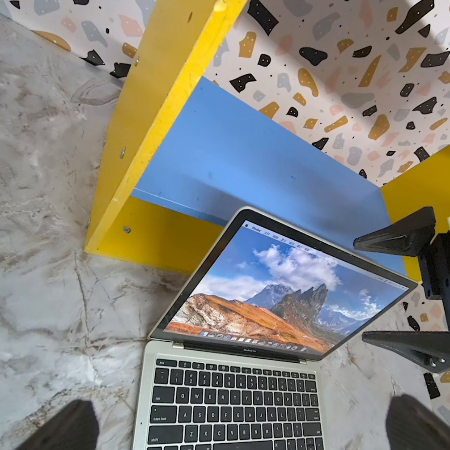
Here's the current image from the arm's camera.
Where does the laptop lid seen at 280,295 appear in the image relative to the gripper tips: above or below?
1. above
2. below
1.

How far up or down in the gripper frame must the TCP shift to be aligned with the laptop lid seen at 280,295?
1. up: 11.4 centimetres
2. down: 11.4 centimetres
2.

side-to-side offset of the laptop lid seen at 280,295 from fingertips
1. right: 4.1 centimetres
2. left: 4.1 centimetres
1.

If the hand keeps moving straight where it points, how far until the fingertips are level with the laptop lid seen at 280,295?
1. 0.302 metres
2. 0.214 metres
2.

